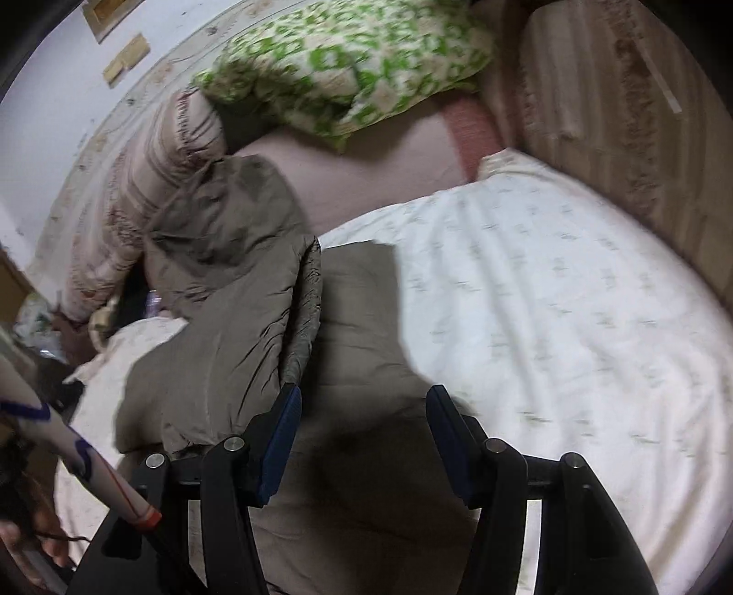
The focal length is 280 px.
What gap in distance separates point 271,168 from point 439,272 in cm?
27.6

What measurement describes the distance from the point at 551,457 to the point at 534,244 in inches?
8.72

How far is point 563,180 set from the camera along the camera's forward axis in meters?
0.309

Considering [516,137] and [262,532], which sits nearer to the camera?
[262,532]

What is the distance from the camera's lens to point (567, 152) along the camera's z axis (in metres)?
0.283

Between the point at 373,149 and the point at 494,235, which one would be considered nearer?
the point at 494,235

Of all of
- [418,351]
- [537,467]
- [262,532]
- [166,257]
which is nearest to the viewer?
[537,467]

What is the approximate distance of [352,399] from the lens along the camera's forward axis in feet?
0.684

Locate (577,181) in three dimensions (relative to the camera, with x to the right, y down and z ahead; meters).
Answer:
(0.326, -0.202, 0.295)

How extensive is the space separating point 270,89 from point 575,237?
0.509 meters

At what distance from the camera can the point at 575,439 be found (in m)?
0.139

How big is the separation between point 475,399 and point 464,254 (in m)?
0.166

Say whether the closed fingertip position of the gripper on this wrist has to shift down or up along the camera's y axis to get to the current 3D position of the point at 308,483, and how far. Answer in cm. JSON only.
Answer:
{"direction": "down", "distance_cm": 8.5}

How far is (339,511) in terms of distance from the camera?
0.150m

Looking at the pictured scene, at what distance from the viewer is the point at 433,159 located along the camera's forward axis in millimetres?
405

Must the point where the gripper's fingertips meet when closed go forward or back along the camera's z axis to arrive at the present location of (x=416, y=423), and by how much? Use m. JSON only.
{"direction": "forward", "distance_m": 0.045}

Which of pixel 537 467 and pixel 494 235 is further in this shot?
pixel 494 235

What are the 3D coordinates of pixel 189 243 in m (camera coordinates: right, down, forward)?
(-0.294, -0.121, 0.403)

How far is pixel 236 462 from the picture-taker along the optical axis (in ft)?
0.217

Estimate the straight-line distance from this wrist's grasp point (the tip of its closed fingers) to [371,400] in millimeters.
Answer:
78

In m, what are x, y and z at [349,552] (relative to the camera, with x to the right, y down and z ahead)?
(-0.008, 0.146, 0.127)

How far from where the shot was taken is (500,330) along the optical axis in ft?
0.729

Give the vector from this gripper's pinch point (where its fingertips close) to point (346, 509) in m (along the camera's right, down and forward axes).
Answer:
(-0.011, 0.088, 0.020)

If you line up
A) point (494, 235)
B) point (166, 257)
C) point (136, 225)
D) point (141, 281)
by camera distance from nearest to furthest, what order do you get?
1. point (494, 235)
2. point (166, 257)
3. point (136, 225)
4. point (141, 281)

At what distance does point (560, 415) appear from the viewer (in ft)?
0.509

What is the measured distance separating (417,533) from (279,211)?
0.388 m

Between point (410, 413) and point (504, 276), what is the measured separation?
166 millimetres
